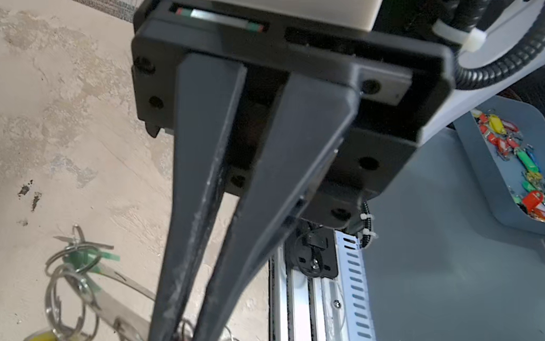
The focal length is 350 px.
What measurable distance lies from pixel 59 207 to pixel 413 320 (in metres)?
0.473

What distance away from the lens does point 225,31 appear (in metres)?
0.119

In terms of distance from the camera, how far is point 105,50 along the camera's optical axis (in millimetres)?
521

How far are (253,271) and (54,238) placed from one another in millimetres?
324

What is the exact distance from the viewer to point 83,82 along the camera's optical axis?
46.6 cm

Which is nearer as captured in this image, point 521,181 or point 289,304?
point 289,304

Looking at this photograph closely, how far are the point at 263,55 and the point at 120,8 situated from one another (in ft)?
2.115

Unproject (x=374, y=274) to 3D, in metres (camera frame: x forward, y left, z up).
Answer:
(0.549, -0.128, -0.134)

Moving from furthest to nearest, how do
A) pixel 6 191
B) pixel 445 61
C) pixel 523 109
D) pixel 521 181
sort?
pixel 523 109, pixel 521 181, pixel 6 191, pixel 445 61

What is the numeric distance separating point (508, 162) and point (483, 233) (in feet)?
0.692

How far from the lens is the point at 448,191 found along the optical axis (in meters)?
0.742

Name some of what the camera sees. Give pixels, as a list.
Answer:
- green-tagged key (85, 258)

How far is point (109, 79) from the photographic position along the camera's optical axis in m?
0.494

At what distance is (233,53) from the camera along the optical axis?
0.373ft

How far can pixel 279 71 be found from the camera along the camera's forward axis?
0.371ft

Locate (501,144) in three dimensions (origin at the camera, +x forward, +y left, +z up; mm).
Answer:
(880, -425, 46)

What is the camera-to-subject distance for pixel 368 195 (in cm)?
15.6

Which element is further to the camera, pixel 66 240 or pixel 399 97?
pixel 66 240
